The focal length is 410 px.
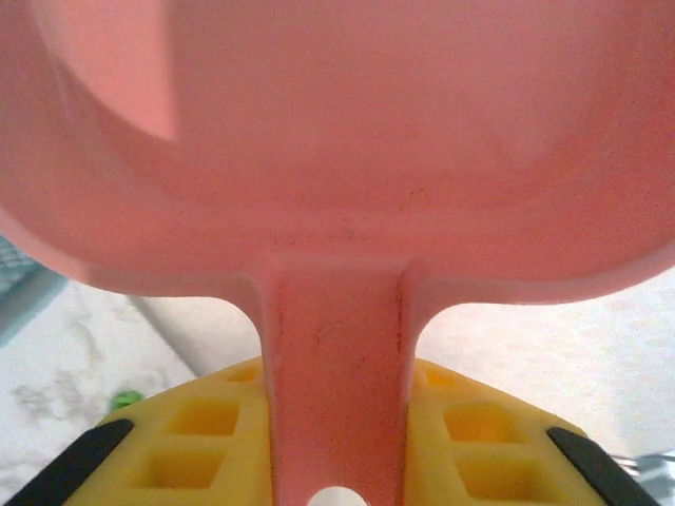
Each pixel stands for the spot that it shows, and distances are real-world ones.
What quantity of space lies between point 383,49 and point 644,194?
0.057 meters

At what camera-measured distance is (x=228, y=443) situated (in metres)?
0.060

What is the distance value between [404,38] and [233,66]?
36mm

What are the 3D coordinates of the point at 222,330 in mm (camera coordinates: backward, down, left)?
(-670, 129, 185)

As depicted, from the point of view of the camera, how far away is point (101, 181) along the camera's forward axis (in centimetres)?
8.8

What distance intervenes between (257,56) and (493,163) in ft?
0.181

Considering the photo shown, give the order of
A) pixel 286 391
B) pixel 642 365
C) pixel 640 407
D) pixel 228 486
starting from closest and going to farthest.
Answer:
1. pixel 228 486
2. pixel 286 391
3. pixel 642 365
4. pixel 640 407

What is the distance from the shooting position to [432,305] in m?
0.064

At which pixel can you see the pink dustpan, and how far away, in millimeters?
(338, 157), 91 millimeters

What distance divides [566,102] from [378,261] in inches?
2.13

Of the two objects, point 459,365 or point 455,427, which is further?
point 459,365

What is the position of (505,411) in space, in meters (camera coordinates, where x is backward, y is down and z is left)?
(-0.067, 0.026, -0.028)

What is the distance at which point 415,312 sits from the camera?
64 millimetres

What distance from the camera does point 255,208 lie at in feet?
0.305

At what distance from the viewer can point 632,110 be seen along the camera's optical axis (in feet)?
0.263

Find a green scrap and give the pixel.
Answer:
(127, 400)

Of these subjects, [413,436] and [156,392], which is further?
[156,392]

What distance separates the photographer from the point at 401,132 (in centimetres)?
8.9

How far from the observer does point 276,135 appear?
0.299ft
